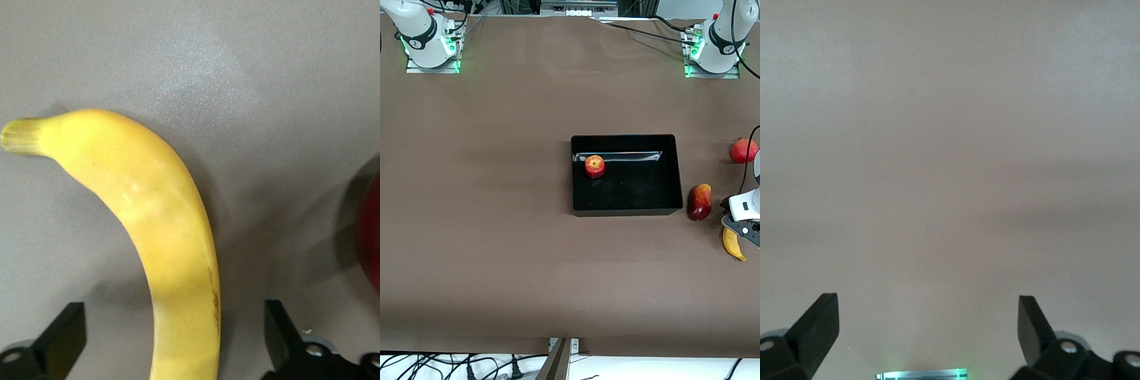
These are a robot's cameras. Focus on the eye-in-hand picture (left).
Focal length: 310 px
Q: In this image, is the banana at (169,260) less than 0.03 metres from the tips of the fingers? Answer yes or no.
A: no
